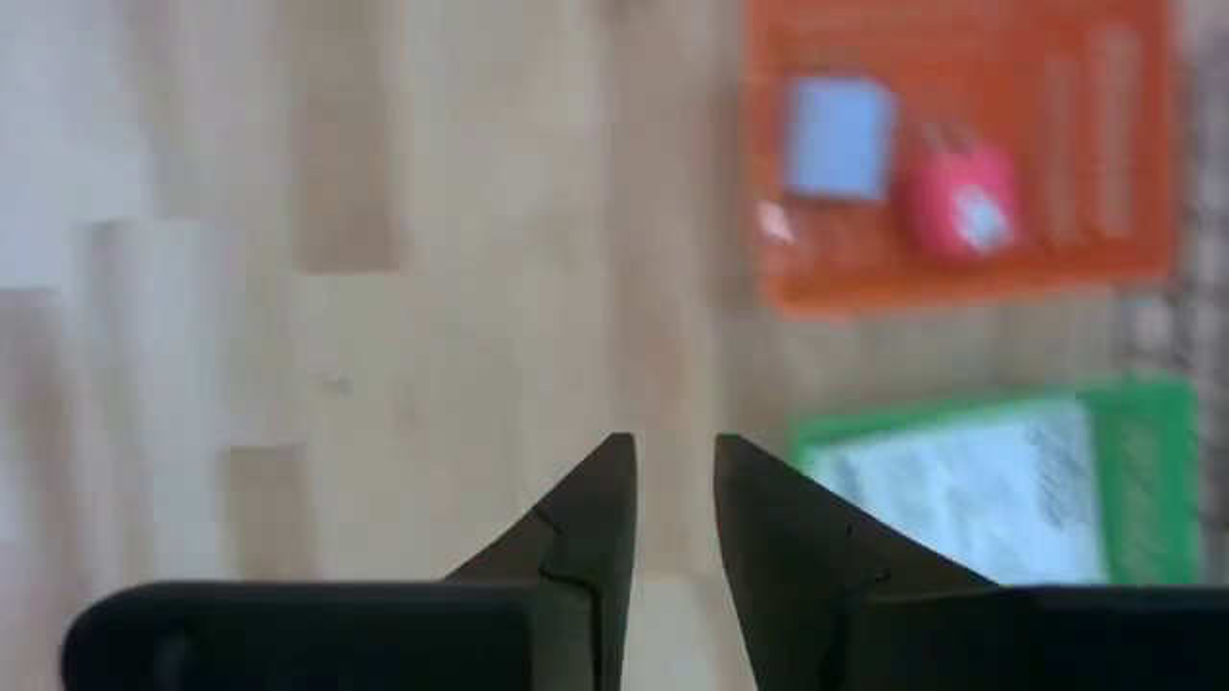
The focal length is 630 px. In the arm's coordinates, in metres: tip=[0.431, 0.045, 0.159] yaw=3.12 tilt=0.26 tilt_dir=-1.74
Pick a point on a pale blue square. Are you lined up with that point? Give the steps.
Pale blue square: pixel (842, 141)
Going straight down, the gripper lands at: (627, 355)
Offset right in the picture ≈ 0.083 m
Offset up in the picture ≈ 0.088 m
Picture right, in the arm's axes = (cos(yaw), sin(yaw)) = (cos(3.12), sin(3.12)) = (-1.000, 0.022)
Picture up, in the arm's axes = (-sin(yaw), cos(yaw)) = (-0.022, -1.000)
Move = offset right * picture right + offset up * picture up = 0.083 * (-1.000, 0.022) + 0.088 * (-0.022, -1.000) = (-0.085, -0.086) m
Target = tip + move = (0.431, 0.045) + (-0.085, -0.086) = (0.346, -0.041) m
Distance to move = sqrt((-0.085)^2 + (-0.086)^2) = 0.121 m
Lined up (within 0.02 m)? 0.121 >= 0.02, so no
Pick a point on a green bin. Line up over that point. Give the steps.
Green bin: pixel (1137, 478)
Going straight down, the gripper lands at: (627, 355)
Offset right in the picture ≈ 0.203 m
Offset up in the picture ≈ -0.046 m
Picture right, in the arm's axes = (cos(yaw), sin(yaw)) = (cos(3.12), sin(3.12)) = (-1.000, 0.022)
Picture up, in the arm's axes = (-sin(yaw), cos(yaw)) = (-0.022, -1.000)
Move = offset right * picture right + offset up * picture up = 0.203 * (-1.000, 0.022) + (-0.046) * (-0.022, -1.000) = (-0.202, 0.050) m
Target = tip + move = (0.431, 0.045) + (-0.202, 0.050) = (0.229, 0.095) m
Distance to move = sqrt((-0.202)^2 + 0.050^2) = 0.208 m
Already lined up (within 0.02 m)? 0.208 >= 0.02, so no
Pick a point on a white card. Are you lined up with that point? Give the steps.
White card: pixel (961, 488)
Going straight down, the gripper lands at: (627, 355)
Offset right in the picture ≈ 0.135 m
Offset up in the picture ≈ -0.052 m
Picture right, in the arm's axes = (cos(yaw), sin(yaw)) = (cos(3.12), sin(3.12)) = (-1.000, 0.022)
Picture up, in the arm's axes = (-sin(yaw), cos(yaw)) = (-0.022, -1.000)
Move = offset right * picture right + offset up * picture up = 0.135 * (-1.000, 0.022) + (-0.052) * (-0.022, -1.000) = (-0.134, 0.055) m
Target = tip + move = (0.431, 0.045) + (-0.134, 0.055) = (0.297, 0.100) m
Distance to move = sqrt((-0.134)^2 + 0.055^2) = 0.145 m
Lined up (within 0.02 m)? 0.145 >= 0.02, so no
